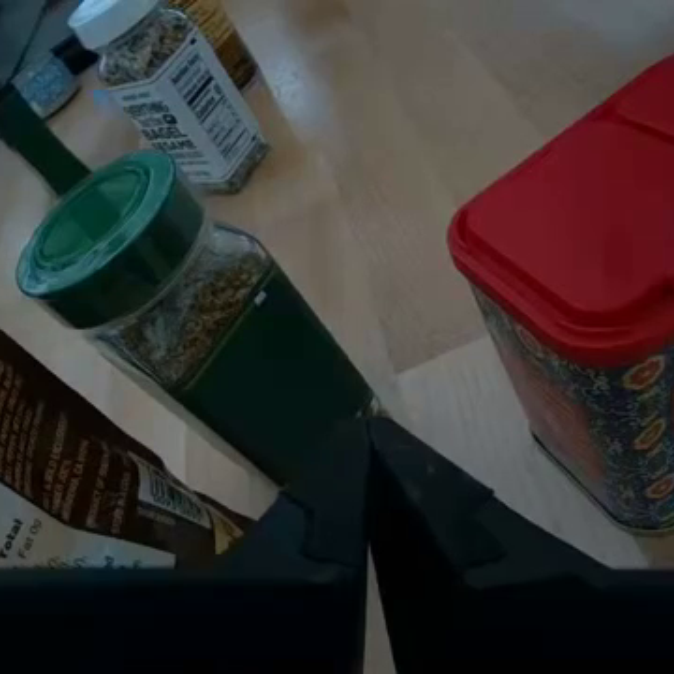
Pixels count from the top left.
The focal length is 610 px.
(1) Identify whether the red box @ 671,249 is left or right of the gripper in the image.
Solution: Right.
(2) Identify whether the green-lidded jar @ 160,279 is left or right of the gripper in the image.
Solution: Left.
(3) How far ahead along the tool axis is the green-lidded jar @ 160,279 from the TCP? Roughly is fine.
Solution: 0.03 metres.
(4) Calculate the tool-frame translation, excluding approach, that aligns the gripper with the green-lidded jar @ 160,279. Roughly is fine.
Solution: Left by 0.04 metres and up by 0.02 metres.
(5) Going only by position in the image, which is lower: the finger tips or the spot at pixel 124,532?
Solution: The spot at pixel 124,532.
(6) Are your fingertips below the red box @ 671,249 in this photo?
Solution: Yes.
